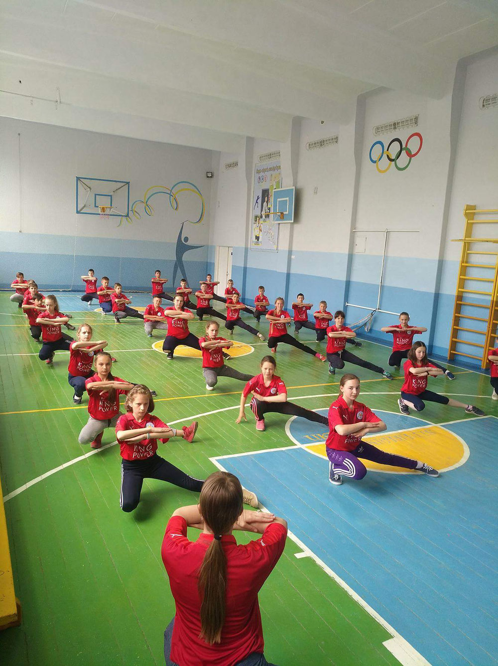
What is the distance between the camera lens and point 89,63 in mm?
10977

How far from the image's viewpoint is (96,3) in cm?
799

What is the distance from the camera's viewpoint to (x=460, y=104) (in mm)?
10750

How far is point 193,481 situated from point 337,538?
4.63ft

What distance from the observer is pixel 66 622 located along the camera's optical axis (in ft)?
9.62

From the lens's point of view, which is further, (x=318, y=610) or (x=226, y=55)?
(x=226, y=55)

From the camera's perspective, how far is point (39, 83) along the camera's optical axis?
14.0m

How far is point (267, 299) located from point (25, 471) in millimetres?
11254

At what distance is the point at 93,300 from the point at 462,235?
12.8 m

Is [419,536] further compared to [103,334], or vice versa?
[103,334]

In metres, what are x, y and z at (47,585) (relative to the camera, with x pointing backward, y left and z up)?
(-3.24, 1.39, -1.74)

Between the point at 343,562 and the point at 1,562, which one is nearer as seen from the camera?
the point at 1,562

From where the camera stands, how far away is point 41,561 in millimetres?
3480

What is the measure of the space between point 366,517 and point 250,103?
39.4 feet

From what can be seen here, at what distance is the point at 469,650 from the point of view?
2.93 m

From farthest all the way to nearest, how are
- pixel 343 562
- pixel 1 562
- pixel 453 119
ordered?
pixel 453 119 > pixel 343 562 > pixel 1 562

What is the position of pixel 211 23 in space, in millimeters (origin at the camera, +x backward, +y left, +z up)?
(-8375, 671, 5512)

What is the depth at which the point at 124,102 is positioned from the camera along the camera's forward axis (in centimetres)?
1442

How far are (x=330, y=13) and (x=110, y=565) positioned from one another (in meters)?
9.06

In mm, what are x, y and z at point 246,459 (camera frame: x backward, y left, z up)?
(-5371, 26, -1444)

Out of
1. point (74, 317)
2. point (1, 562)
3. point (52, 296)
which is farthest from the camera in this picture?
point (74, 317)

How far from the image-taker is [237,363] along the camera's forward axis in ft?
32.1

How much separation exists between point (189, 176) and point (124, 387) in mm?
18544
